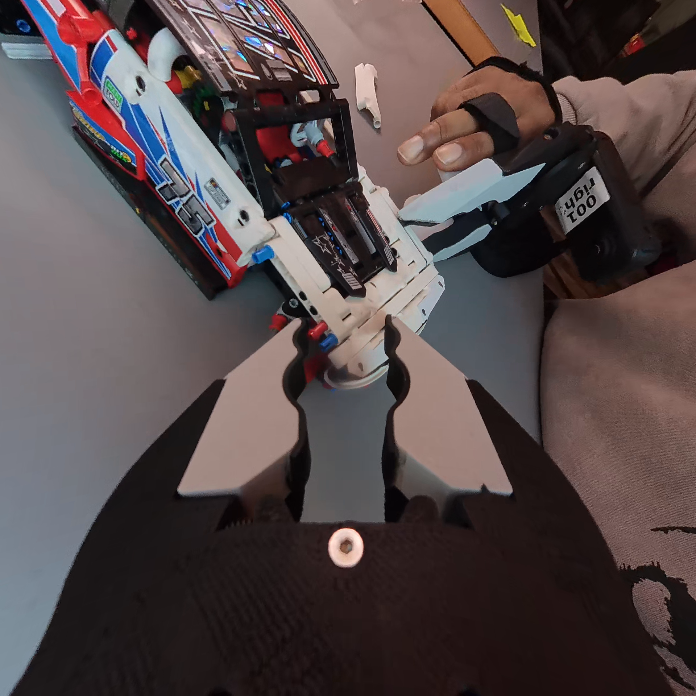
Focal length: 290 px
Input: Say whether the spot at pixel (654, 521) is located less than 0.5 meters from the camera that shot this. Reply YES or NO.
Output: YES
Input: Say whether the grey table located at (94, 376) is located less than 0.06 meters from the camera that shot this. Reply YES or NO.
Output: NO
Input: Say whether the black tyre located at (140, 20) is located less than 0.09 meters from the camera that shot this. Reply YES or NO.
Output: NO
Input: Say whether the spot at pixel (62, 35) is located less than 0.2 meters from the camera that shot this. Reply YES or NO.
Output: YES
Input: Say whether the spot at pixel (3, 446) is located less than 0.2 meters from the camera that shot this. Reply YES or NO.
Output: YES
